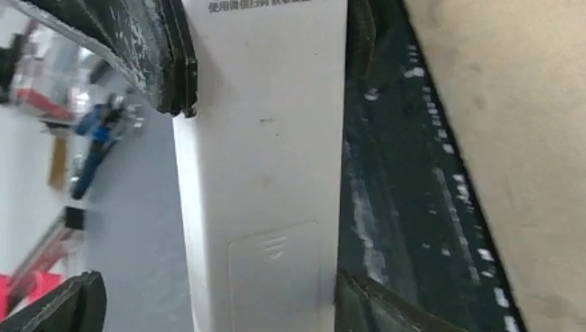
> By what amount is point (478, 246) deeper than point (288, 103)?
158 millimeters.
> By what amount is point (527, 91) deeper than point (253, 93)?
162 millimeters.
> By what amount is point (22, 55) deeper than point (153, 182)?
904 millimeters.
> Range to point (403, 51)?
344 millimeters.
